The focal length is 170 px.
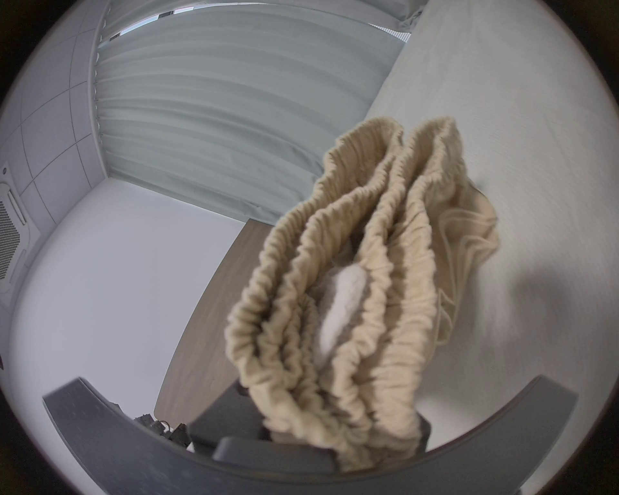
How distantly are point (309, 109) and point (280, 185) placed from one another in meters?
0.53

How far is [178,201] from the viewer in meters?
1.30

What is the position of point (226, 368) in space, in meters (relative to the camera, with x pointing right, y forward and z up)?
(-0.420, 0.691, -0.616)

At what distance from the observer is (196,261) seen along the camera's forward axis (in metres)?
1.05

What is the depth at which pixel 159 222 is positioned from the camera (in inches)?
43.73

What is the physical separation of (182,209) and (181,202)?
10.0 centimetres

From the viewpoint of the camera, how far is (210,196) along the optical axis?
1.24 metres

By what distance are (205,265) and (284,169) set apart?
84.6 cm

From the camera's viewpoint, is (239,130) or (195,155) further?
(195,155)

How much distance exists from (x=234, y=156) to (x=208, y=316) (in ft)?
3.37

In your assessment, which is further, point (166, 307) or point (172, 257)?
point (172, 257)

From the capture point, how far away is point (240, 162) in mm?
1023

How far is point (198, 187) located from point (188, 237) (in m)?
0.42

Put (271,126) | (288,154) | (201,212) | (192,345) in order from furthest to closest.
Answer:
(201,212) → (288,154) → (271,126) → (192,345)

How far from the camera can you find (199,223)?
4.095 feet

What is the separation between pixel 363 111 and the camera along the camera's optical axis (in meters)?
0.70

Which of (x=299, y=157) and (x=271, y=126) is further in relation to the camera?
(x=299, y=157)

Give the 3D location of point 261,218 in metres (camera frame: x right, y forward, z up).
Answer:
(-0.380, 1.323, 0.245)

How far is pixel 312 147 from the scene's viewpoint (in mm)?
903

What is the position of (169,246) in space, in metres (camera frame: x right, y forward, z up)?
(-1.053, 1.035, 0.016)

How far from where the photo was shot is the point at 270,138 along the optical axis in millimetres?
910

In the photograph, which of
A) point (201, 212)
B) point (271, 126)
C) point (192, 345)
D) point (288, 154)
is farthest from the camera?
point (201, 212)

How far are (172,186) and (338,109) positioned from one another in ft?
4.75
